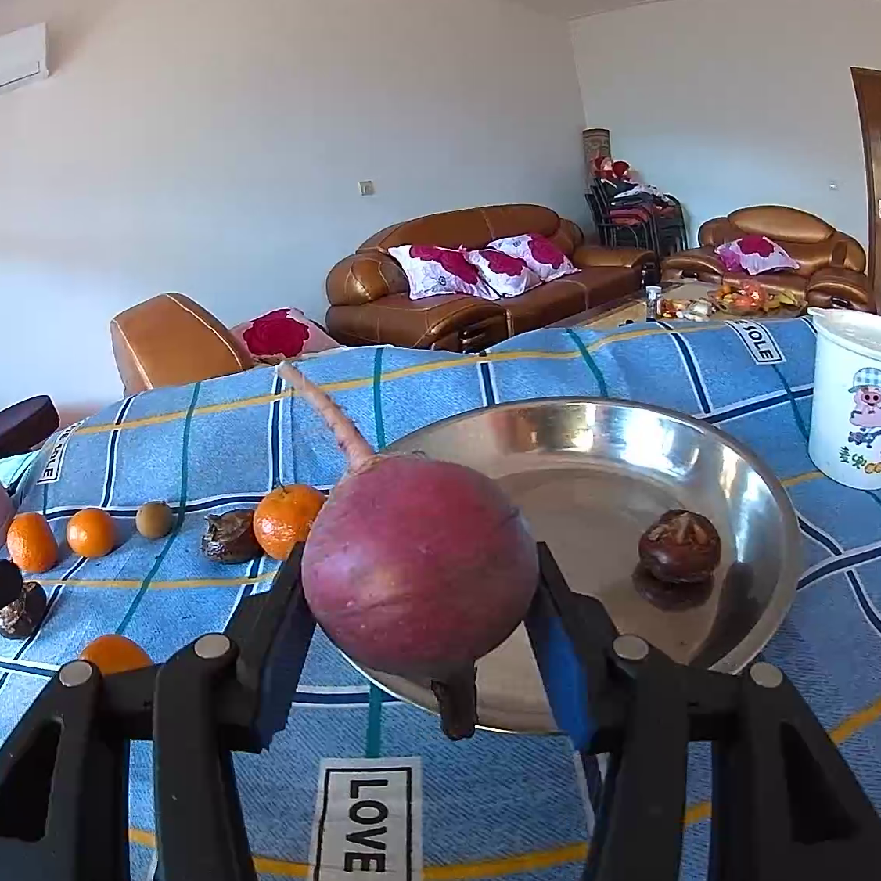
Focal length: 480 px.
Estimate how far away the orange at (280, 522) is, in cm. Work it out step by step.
Actual size: about 4.3 cm
Endpoints: (266, 552), (300, 484)
Size in the image = sqrt((300 - 266)^2 + (552 - 484)^2) = 76 px
Depth = focal length * actual size / size in the image = 480 * 4.3 / 76 = 27.2 cm
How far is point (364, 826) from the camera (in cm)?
12.1
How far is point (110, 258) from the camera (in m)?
1.900
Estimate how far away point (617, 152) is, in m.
3.604
